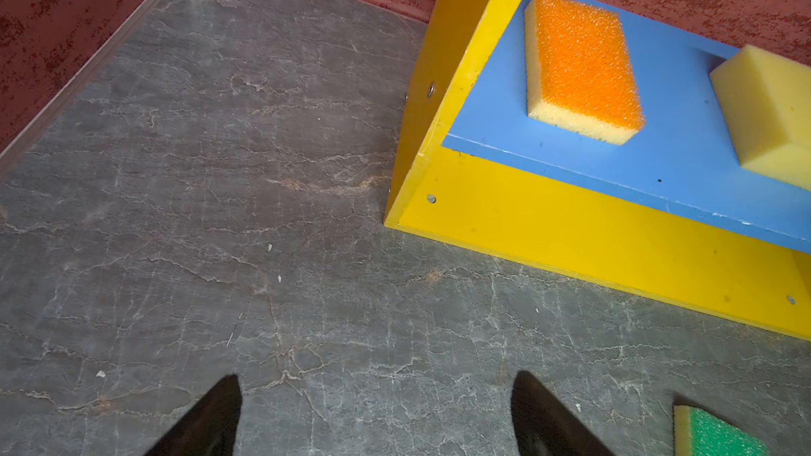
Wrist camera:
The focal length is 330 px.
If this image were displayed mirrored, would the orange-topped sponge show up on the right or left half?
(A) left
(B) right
A
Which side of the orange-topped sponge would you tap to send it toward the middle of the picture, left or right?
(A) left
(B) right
B
